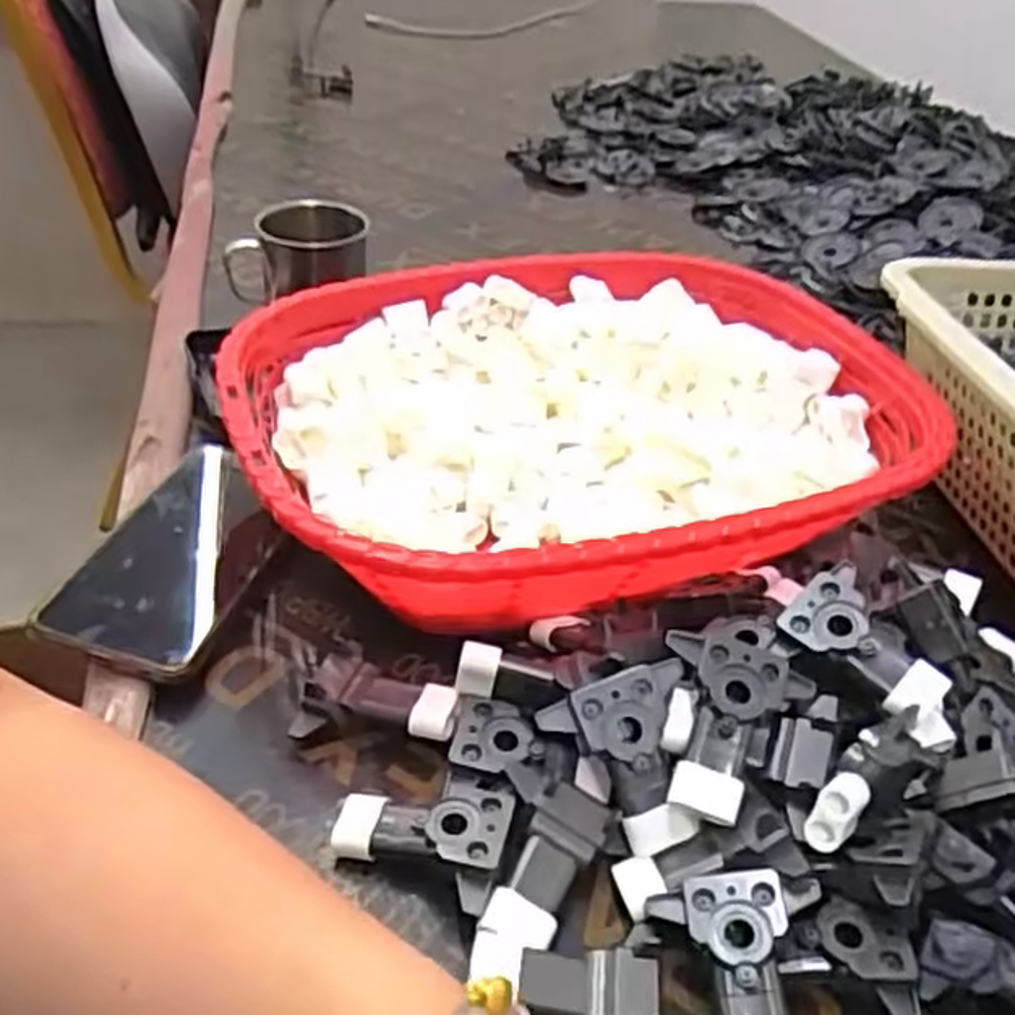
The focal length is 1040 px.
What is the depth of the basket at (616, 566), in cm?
55.5
